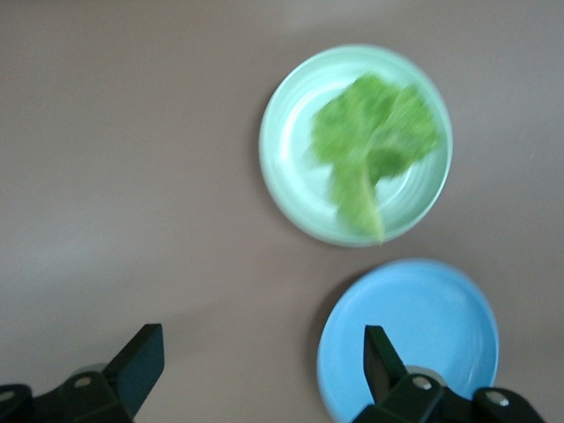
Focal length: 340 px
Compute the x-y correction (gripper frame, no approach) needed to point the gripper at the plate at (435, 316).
right 17.4 cm / down 6.5 cm

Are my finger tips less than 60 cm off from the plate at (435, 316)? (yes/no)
yes

